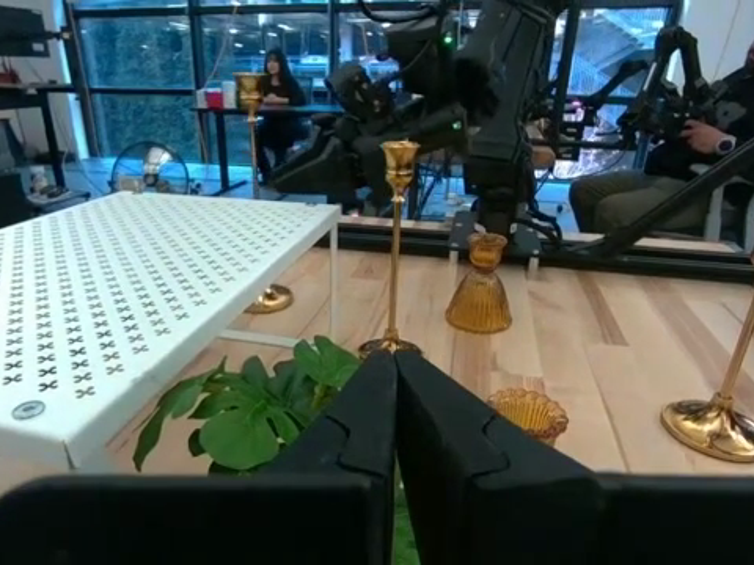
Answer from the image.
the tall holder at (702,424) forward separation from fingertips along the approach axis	22 cm.
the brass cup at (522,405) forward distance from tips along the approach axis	12 cm.
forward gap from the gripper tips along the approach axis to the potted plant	7 cm.
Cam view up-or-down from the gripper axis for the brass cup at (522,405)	Down.
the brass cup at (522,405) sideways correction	Right: 8 cm.
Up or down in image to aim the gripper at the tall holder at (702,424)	Down.
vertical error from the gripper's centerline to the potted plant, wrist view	Down: 5 cm.
